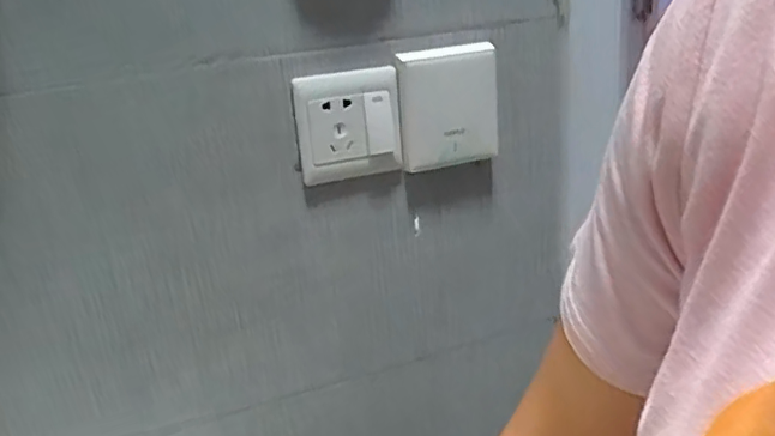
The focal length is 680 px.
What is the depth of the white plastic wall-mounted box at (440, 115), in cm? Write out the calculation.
Endpoints: (446, 47), (446, 167)
Real span: about 10.2 cm
Apparent span = 167 - 47 = 120 px
Distance = focal length * real span / apparent span = 680 * 10.2 / 120 = 57.8 cm
